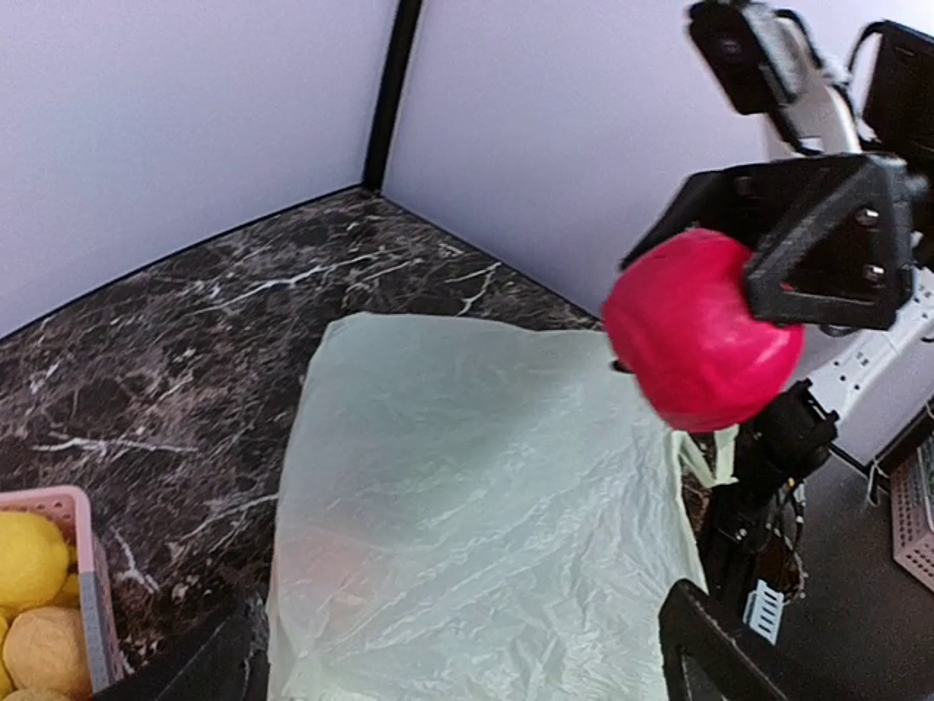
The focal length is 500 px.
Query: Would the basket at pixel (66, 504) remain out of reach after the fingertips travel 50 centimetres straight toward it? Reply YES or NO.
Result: NO
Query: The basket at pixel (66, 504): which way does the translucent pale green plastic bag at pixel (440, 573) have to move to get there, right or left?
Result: Left
